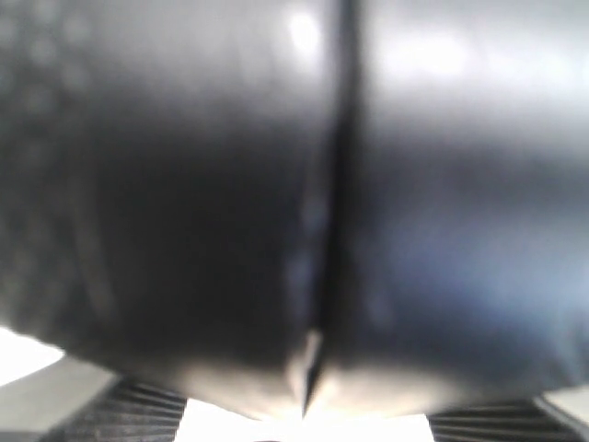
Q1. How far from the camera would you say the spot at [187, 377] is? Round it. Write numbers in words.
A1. Six centimetres.

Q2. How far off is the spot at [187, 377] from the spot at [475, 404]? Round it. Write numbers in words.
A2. Four centimetres.

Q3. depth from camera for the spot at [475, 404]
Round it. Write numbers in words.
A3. Seven centimetres.

